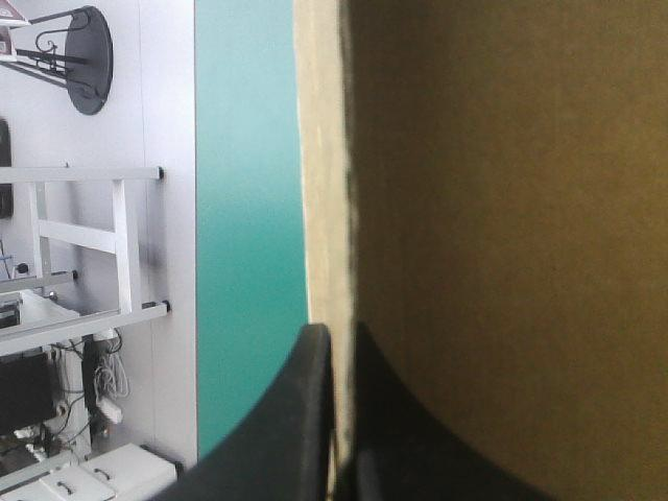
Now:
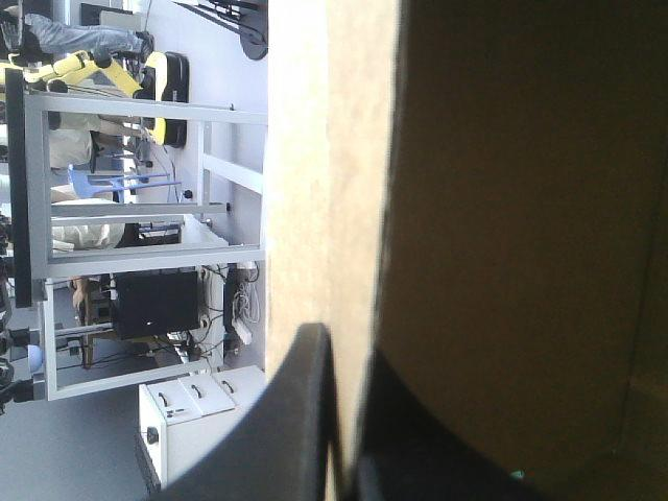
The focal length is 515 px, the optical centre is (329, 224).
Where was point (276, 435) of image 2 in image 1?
on the gripper
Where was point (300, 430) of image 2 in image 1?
on the gripper
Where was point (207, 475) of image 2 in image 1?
on the gripper
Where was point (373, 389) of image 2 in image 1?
on the gripper
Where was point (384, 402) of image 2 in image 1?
on the gripper
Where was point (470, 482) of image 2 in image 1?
on the gripper
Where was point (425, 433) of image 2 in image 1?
on the gripper
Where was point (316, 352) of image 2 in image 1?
on the gripper
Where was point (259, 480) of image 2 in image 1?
on the gripper
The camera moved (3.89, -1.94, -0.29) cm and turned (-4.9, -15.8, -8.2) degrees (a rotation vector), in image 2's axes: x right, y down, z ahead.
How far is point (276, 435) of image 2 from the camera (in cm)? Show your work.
Match in image 1: it moves with the camera, so can't triangulate
Estimated depth ~ 7.4 cm
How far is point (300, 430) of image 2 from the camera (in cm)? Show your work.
Match in image 1: it moves with the camera, so can't triangulate
Estimated depth ~ 7.5 cm
